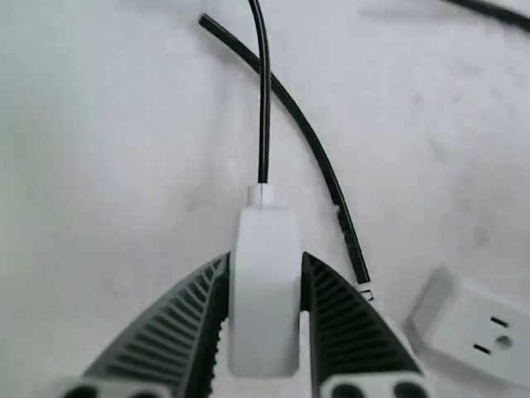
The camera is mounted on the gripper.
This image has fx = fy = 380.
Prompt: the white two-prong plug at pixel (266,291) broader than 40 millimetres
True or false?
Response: false

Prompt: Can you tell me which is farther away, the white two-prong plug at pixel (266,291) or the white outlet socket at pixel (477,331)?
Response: the white outlet socket

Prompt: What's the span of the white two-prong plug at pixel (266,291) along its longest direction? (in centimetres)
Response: 5.7 centimetres

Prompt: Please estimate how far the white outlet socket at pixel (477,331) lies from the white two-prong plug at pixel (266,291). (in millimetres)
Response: 83 millimetres

